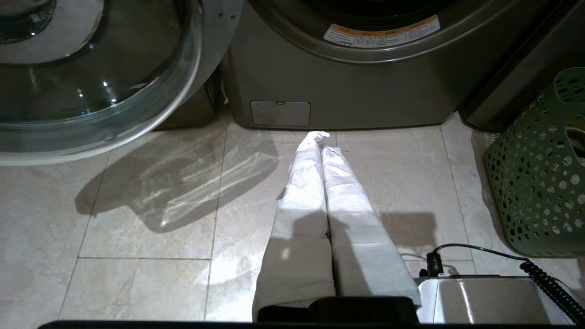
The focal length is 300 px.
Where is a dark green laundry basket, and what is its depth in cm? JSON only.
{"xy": [535, 156], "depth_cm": 64.7}
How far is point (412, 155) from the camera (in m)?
0.880
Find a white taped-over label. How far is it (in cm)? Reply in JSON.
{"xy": [352, 38], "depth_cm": 62.6}
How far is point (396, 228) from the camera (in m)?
0.782
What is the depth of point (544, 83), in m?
0.724
